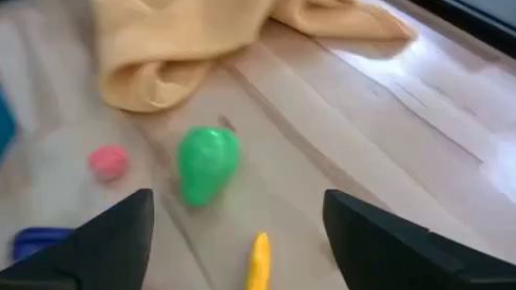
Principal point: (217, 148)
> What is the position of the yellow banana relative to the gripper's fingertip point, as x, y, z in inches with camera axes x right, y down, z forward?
[0.8, 2.2, 4.9]
